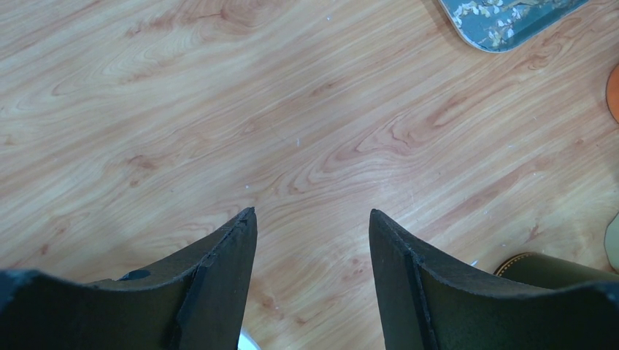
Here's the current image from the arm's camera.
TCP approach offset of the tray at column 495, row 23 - 0.25 m.
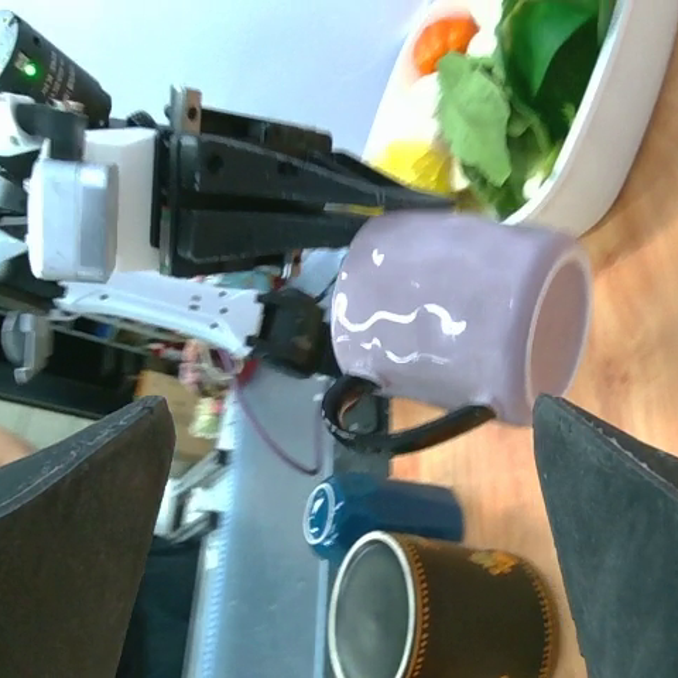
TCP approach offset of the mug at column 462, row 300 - 0.08 m.
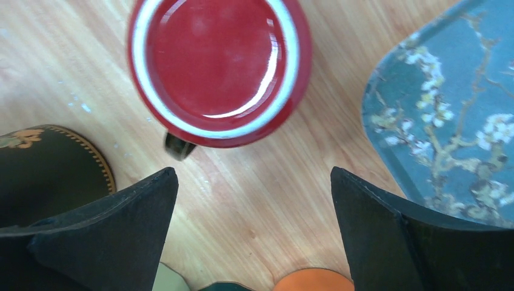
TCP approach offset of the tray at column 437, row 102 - 0.06 m.
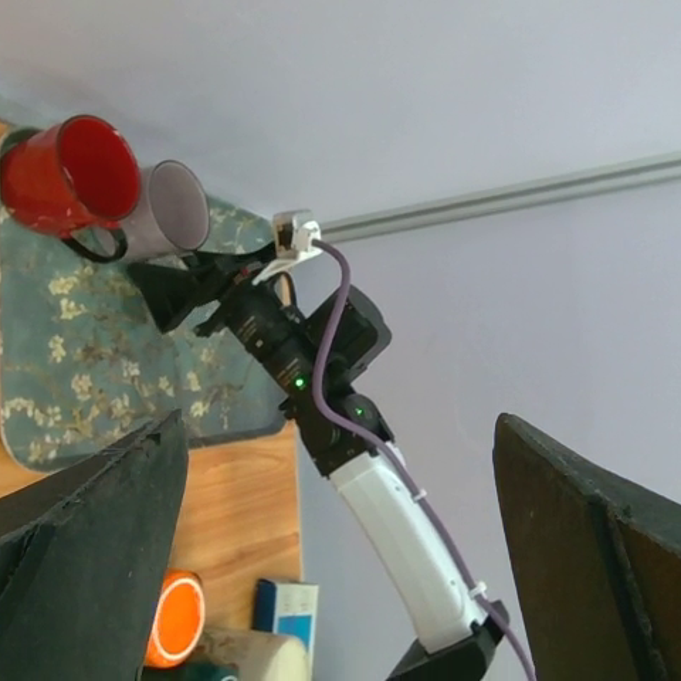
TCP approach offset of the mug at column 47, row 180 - 0.33 m.
